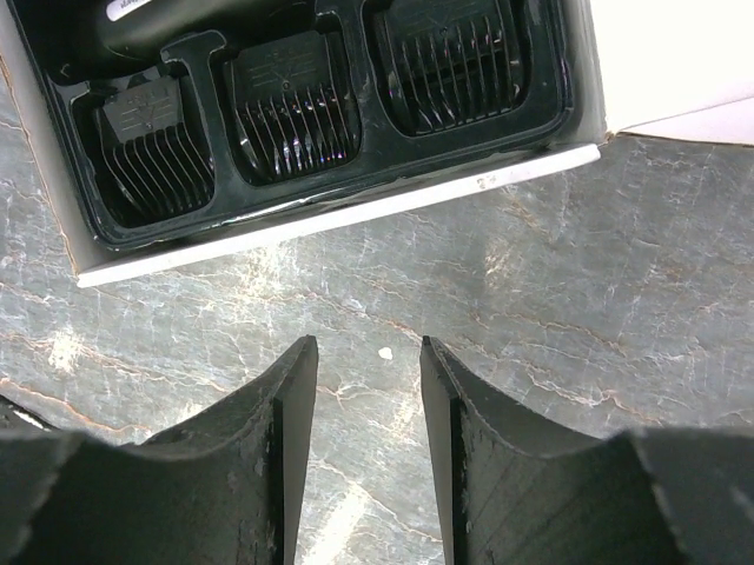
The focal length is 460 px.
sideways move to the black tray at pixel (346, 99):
Left: 0.8 centimeters.
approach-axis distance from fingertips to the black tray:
7.9 centimeters.
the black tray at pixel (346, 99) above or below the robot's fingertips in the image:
Above.
